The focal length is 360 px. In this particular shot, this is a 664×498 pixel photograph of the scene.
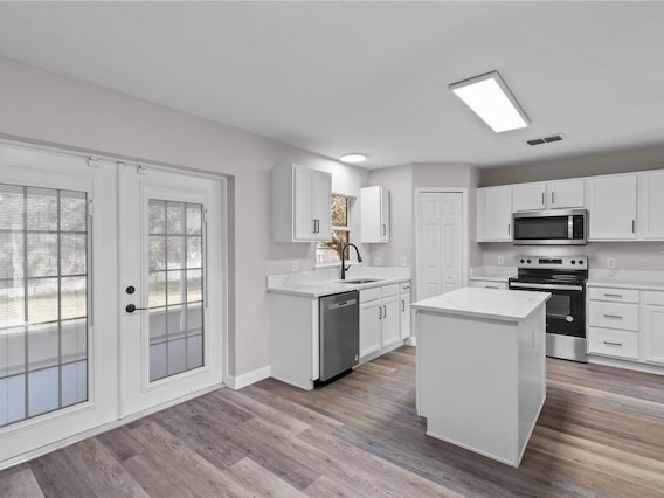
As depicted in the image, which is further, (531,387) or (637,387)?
(637,387)

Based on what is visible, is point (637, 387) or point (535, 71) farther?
point (637, 387)

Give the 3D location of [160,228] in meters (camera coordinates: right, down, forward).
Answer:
(-1.43, -0.17, 3.02)

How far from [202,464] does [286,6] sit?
260cm

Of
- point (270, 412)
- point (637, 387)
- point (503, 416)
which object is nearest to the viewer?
point (503, 416)

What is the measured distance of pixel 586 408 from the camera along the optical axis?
2.99 meters

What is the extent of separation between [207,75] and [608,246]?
4.82 meters

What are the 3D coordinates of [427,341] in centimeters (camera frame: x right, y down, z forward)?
(66, 64, 252)

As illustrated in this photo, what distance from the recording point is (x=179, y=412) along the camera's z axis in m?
2.92

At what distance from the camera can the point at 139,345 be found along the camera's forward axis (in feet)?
9.45

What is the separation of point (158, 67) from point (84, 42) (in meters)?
0.39

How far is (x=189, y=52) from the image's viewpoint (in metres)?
2.11

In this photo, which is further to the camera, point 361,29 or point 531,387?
point 531,387

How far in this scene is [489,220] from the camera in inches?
200

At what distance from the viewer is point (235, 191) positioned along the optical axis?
340 cm

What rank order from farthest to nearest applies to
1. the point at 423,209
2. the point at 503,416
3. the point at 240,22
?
the point at 423,209
the point at 503,416
the point at 240,22

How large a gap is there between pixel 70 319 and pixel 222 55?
2.05 meters

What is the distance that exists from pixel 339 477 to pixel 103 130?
9.03ft

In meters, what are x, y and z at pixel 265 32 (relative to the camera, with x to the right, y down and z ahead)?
(-0.35, -1.16, 1.93)

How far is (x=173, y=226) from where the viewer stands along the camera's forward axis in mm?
3111

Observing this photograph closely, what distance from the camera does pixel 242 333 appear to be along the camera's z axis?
346 centimetres

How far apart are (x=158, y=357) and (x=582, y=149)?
4977mm

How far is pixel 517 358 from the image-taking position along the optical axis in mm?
2169
